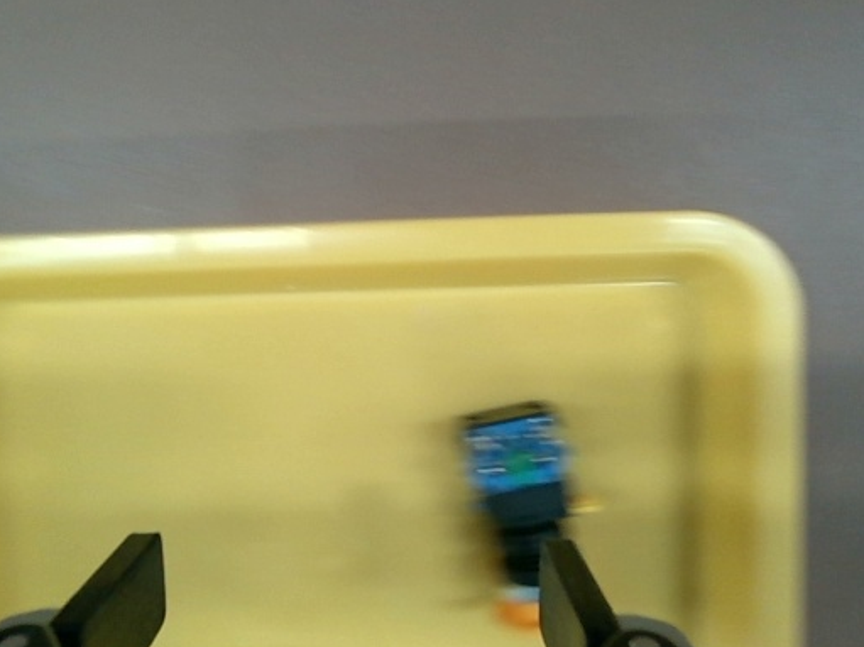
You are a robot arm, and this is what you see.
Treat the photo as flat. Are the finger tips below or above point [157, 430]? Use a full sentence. In the photo, the finger tips are below point [157, 430].
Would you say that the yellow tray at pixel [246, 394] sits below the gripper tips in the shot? No.
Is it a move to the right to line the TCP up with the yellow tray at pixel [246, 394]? no
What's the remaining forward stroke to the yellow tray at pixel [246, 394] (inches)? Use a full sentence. Counting only the direction the gripper points, the yellow tray at pixel [246, 394] is ahead of the jaw tips by 3.9 in.
